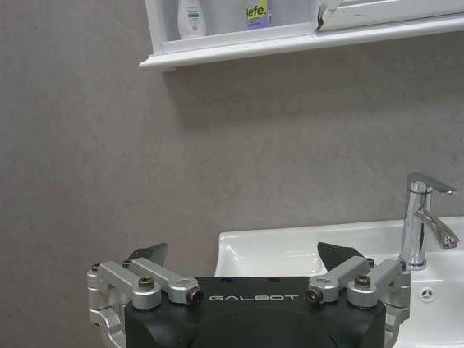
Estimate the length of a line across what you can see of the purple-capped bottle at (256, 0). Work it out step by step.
True span ≈ 4.2 cm
Endpoints: (246, 1), (271, 0)
Apparent span = √((271 − 246)² + (1 − 0)²) = 25 px
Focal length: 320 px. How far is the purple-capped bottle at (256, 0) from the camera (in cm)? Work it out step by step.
Depth = focal length × true span / apparent span = 320 × 4.2 / 25 = 53.8 cm
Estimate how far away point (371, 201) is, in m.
0.689
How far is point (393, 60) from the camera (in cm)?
60.8
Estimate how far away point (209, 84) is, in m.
0.654
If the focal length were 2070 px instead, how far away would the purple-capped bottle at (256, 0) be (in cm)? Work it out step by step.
Depth = focal length × true span / apparent span = 2070 × 4.2 / 25 = 347.8 cm
